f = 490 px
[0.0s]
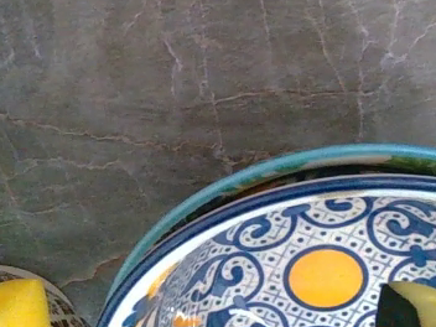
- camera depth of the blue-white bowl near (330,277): 151mm
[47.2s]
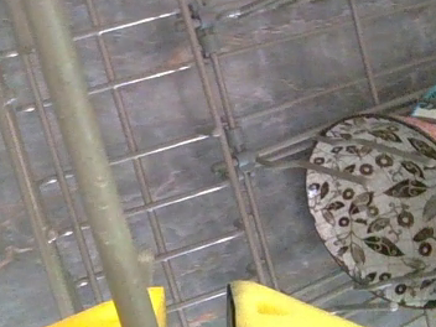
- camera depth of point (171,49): 311mm
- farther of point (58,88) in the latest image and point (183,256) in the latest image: point (183,256) in the latest image
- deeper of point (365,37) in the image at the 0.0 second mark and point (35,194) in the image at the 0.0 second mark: point (35,194) in the image at the 0.0 second mark
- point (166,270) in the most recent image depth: 316mm
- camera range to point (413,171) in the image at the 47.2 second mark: 326mm
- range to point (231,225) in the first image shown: 91mm
